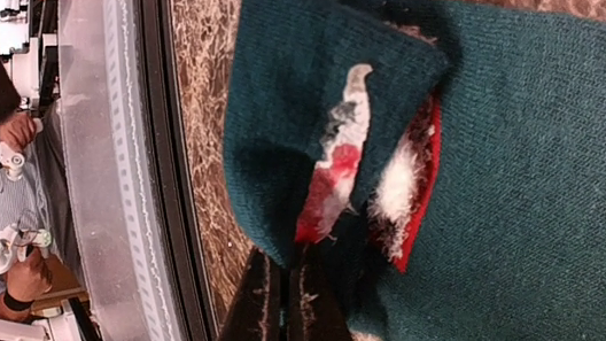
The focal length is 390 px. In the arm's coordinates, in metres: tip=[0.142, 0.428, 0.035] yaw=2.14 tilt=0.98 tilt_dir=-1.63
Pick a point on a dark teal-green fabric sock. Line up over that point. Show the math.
Dark teal-green fabric sock: pixel (526, 296)
Spot straight below the gripper: (342, 246)
Offset right in the picture ≈ 0.046 m
Offset up in the picture ≈ 0.003 m
Picture right, in the arm's axes = (cos(yaw), sin(yaw)) = (cos(2.14), sin(2.14)) = (-0.539, 0.842)
Picture up, in the arm's axes = (-sin(yaw), cos(yaw)) = (-0.842, -0.539)
Move = offset right · picture right + offset up · picture up = 0.046 · (-0.539, 0.842) + 0.003 · (-0.842, -0.539) = (-0.027, 0.037) m
New position = tip + move = (0.142, 0.428) + (-0.027, 0.037) = (0.115, 0.465) m
Length of the move = √((-0.027)² + 0.037²) = 0.046 m
Lined up to begin with (within 0.02 m)? 0.046 ≥ 0.02, so no
